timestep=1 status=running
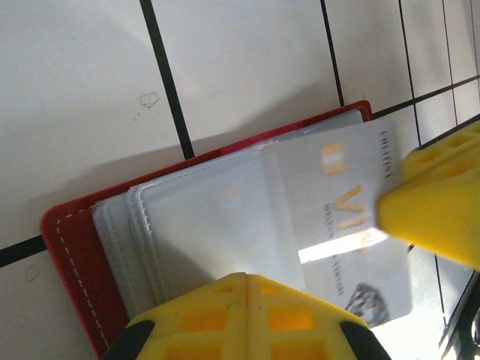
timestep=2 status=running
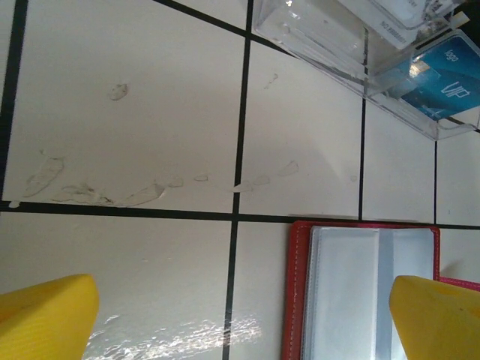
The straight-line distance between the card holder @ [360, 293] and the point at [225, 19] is 17.8 centimeters.
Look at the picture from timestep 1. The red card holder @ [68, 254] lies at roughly 7.3 centimeters from the camera.
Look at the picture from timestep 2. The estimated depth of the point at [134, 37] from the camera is 13.2 centimeters.
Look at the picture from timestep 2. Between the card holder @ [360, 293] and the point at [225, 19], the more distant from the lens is the card holder @ [360, 293].
